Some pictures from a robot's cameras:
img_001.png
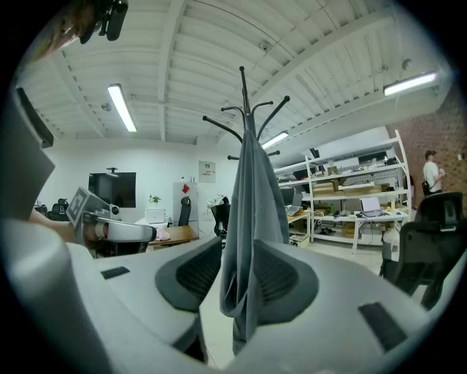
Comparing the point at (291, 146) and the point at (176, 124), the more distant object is the point at (291, 146).
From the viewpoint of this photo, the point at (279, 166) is 462 cm away.
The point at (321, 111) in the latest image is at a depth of 178 cm.
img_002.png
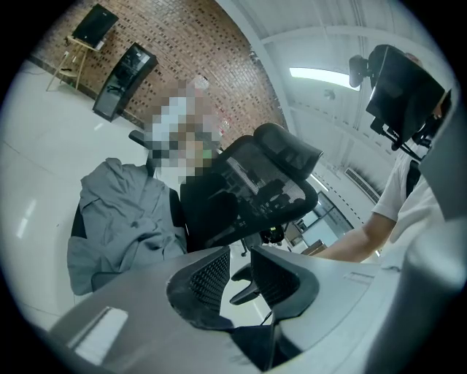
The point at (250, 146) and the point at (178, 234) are 55 cm apart.
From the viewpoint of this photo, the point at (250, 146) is 55 cm away.
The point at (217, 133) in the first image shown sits 285 cm from the camera.
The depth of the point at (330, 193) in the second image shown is 387 cm.
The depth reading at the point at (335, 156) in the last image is 230 cm.
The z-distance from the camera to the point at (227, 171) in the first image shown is 328 cm.
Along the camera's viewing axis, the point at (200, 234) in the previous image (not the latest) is 263 cm out.
